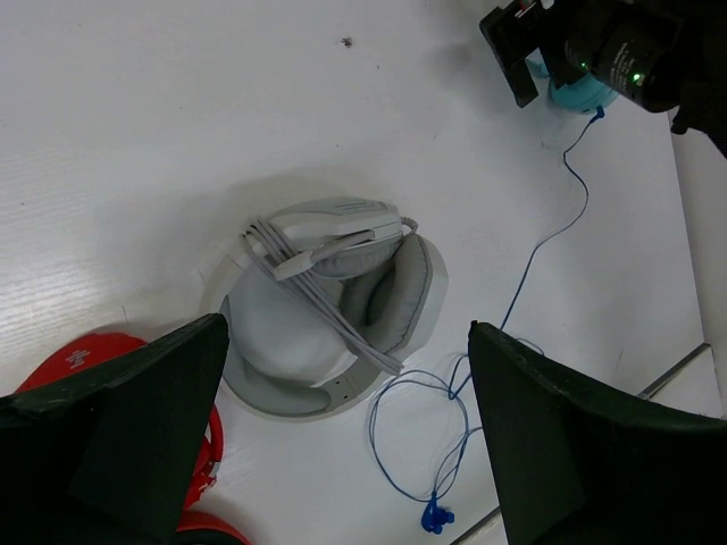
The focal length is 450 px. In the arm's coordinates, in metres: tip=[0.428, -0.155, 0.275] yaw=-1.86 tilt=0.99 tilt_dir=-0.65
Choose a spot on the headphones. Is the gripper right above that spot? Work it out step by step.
Headphones: pixel (344, 246)
Spot straight below the gripper: (226, 301)
Offset right in the picture ≈ 0.077 m
Offset up in the picture ≈ 0.041 m
Picture right, in the arm's axes = (cos(yaw), sin(yaw)) = (cos(-1.86), sin(-1.86)) = (-0.285, -0.958)
Picture up, in the arm's axes = (-sin(yaw), cos(yaw)) = (0.958, -0.285)
Move = offset right × picture right + offset up × picture up = 0.077 × (-0.285, -0.958) + 0.041 × (0.958, -0.285) = (0.017, -0.085) m
Target = tip + move = (0.428, -0.155) + (0.017, -0.085) = (0.445, -0.240) m
Distance to move = √(0.017² + (-0.085)²) = 0.087 m
Lined up (within 0.02 m)? 0.087 ≥ 0.02, so no
